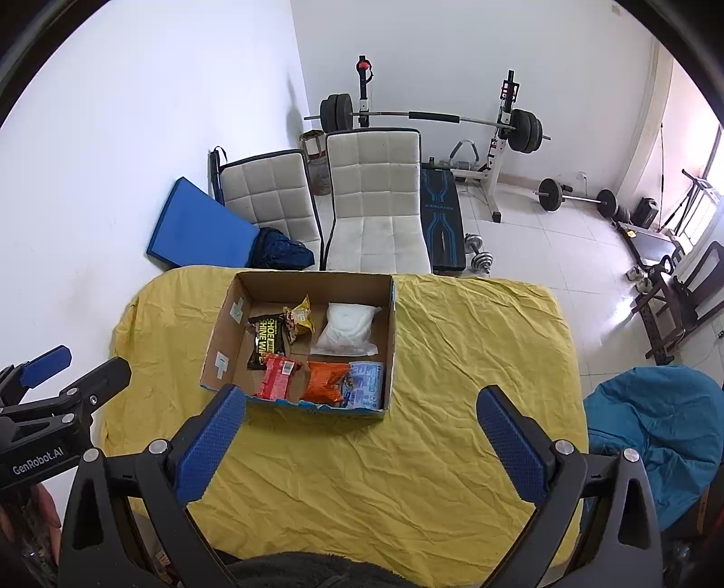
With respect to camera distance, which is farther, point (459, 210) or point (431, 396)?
point (459, 210)

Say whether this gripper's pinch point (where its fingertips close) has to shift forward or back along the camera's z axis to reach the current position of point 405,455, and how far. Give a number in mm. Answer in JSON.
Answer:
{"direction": "forward", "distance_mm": 309}

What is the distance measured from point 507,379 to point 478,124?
6.453ft

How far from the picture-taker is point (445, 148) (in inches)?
72.58

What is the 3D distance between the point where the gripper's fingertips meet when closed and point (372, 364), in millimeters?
373

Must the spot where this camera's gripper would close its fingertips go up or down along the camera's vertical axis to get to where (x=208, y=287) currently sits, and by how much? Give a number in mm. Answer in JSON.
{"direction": "up", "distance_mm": 90}

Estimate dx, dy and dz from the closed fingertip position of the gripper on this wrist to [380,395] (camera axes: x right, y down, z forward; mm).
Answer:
(37, 118, 345)

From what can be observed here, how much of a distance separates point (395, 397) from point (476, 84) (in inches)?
81.93

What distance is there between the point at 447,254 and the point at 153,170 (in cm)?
143.2

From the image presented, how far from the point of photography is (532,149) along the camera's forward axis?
1349 mm

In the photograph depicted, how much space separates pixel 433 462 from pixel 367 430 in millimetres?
133

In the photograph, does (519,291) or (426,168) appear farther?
(426,168)

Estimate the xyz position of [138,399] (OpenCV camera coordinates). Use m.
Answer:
(-0.543, 0.228, 0.504)

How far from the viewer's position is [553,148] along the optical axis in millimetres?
1629

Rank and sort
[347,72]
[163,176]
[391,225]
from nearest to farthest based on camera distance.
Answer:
[163,176], [391,225], [347,72]

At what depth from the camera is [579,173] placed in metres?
1.720

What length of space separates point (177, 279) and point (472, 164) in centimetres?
216.2

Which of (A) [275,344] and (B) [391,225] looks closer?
(A) [275,344]

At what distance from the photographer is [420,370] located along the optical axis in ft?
1.723

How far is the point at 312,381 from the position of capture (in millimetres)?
469

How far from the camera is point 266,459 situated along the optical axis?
446 mm

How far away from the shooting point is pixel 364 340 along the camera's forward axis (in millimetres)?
513

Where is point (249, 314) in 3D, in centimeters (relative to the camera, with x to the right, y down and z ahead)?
(-25.1, 1.5, 60.9)

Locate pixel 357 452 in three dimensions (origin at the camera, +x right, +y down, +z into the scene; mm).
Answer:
(-2, 256, 448)

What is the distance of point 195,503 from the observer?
38.4 centimetres

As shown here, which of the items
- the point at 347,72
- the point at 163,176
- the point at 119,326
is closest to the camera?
the point at 119,326

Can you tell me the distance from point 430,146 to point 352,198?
1.189m
